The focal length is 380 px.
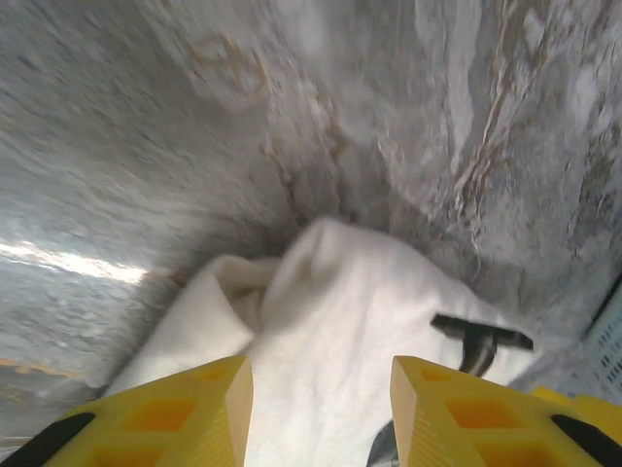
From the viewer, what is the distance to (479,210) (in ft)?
0.627

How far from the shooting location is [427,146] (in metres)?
0.147

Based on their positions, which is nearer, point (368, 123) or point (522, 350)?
point (368, 123)

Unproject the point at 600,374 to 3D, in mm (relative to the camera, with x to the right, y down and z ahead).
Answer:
(335, 165, 444)

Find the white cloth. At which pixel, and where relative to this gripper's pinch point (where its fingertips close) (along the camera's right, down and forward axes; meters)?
[330,311], offset (0.004, -0.010, 0.032)

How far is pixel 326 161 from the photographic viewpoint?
0.129 metres

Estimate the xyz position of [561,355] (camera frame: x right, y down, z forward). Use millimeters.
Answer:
(302, 149, 464)

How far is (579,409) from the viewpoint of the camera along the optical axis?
19.3cm

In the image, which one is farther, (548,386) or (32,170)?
(548,386)

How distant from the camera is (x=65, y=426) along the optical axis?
2.38 inches

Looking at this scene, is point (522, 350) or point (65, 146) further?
point (522, 350)

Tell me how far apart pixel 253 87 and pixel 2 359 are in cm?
11.0

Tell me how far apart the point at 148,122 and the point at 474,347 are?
178 mm

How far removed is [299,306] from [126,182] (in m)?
0.061

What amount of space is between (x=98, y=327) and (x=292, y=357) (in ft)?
0.210

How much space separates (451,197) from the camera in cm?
17.3

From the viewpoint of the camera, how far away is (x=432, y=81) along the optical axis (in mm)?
130

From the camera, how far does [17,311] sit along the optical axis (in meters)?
0.107
